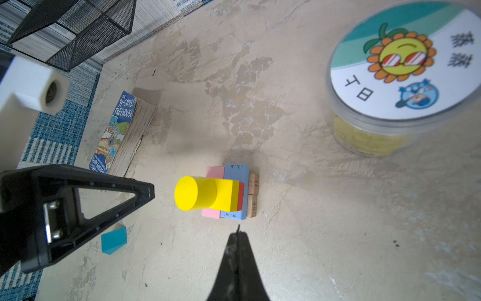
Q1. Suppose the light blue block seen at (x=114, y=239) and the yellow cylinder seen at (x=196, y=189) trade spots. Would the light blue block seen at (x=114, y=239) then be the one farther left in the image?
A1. No.

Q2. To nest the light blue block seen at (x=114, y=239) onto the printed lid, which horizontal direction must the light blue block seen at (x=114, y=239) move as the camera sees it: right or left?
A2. Right.

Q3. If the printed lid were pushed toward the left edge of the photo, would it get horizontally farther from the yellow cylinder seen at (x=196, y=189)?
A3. No.

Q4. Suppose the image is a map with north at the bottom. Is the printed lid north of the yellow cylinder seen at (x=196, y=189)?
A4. No.

